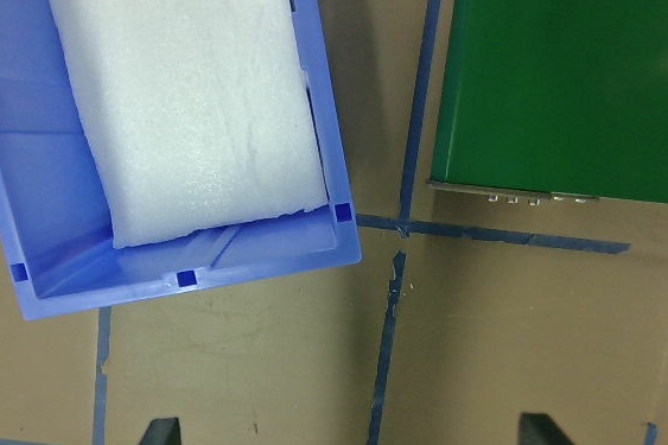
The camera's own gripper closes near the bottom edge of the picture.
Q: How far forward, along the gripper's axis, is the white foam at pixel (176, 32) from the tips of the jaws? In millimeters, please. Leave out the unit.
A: 257
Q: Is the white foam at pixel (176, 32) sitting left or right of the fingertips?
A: left
